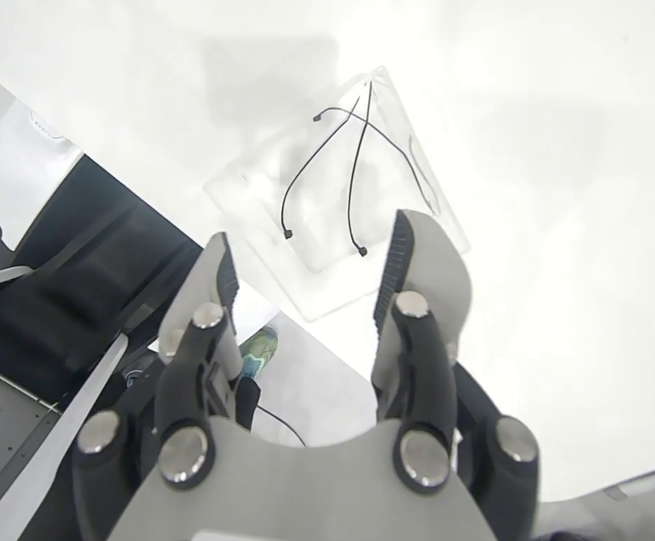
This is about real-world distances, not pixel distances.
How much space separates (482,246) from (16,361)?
648mm

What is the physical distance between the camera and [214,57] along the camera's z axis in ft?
0.479

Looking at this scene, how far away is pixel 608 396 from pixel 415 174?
232mm

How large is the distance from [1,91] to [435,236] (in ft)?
3.751

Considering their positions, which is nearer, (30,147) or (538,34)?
(538,34)

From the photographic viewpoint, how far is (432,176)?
0.179 metres

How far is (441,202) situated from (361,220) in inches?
1.91

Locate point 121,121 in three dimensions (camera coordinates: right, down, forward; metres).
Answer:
(-0.117, -0.085, 0.162)

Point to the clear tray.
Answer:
(313, 297)

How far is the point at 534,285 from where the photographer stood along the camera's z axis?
21.6 centimetres

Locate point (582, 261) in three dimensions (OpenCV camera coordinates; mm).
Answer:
(156, -8, 206)

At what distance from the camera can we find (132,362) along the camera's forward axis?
27.16 inches

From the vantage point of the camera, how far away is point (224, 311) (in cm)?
8.9

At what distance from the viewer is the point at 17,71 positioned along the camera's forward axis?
5.76 inches

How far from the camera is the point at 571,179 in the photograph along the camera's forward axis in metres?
0.179

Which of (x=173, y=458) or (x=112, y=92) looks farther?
(x=112, y=92)

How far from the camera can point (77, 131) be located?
6.43 inches

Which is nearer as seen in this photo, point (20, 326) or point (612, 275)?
point (612, 275)
